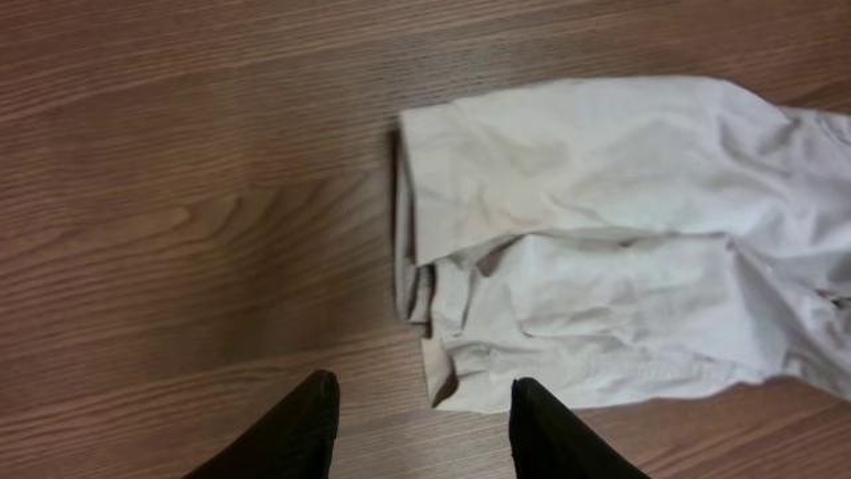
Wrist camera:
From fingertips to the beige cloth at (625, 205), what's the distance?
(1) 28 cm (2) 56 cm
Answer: 1
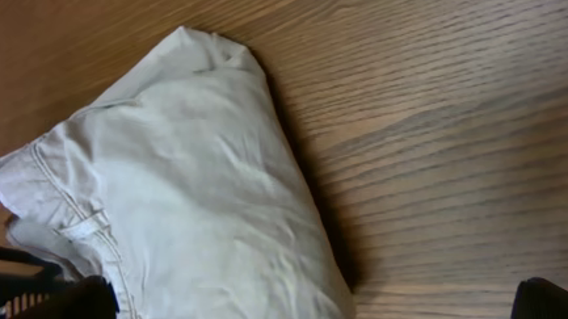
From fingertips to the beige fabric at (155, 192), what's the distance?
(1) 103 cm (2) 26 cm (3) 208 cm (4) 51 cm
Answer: 2
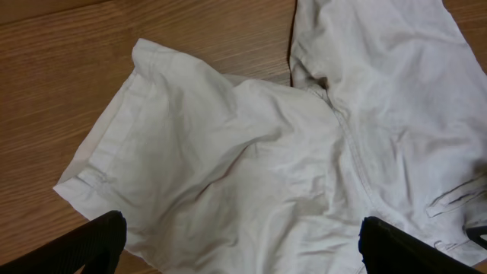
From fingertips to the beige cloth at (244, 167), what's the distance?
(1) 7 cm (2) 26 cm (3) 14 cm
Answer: 2
